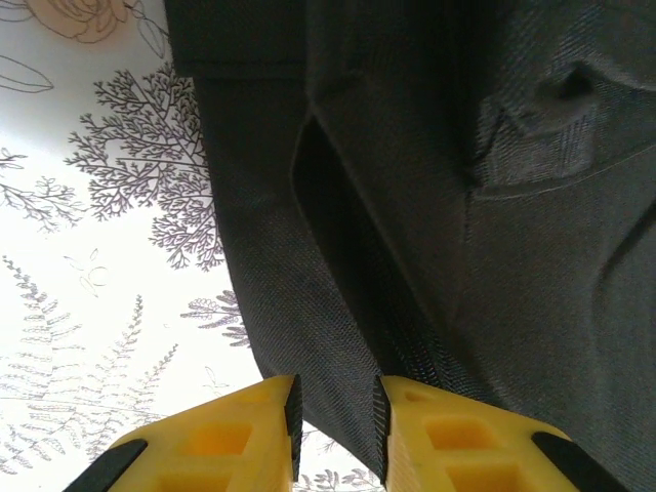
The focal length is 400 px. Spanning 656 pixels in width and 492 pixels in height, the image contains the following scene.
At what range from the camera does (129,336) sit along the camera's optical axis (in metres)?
0.16

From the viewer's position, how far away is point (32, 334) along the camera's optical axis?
0.14 metres

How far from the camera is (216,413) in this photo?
0.07 metres

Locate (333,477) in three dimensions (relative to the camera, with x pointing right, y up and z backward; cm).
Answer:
(0.1, -15.0, -25.9)

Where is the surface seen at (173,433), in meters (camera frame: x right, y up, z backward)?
(-0.026, -0.031, -0.066)

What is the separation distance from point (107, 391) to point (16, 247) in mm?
66

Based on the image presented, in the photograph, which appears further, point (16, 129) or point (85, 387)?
point (85, 387)

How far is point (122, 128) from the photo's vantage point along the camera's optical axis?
133 mm

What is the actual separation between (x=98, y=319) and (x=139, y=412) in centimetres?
4.9

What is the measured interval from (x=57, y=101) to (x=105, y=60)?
1.9cm

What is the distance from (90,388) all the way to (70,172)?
0.274 feet

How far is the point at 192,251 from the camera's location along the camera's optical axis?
16.0cm

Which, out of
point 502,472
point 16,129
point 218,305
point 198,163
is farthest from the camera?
point 218,305

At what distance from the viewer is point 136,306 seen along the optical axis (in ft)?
0.51

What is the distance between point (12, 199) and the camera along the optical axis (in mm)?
122

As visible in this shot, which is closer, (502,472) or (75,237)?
(502,472)

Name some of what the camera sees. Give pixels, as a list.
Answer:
- bag [441, 205]

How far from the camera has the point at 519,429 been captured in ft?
0.21
